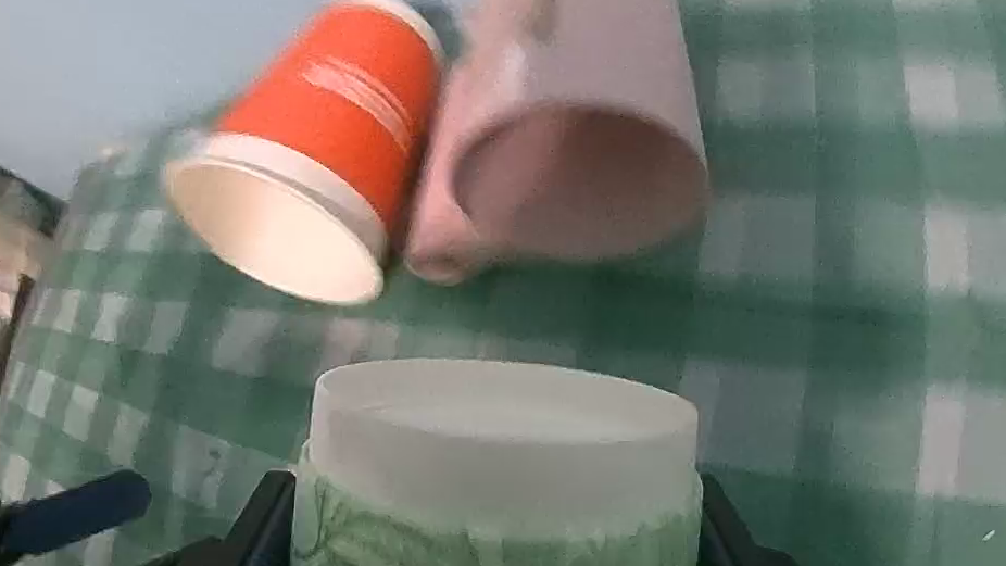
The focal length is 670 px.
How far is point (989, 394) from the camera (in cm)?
14.0
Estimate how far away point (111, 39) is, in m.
0.351
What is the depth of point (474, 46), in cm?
19.2
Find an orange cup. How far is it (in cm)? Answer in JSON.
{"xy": [293, 189], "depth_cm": 20.0}
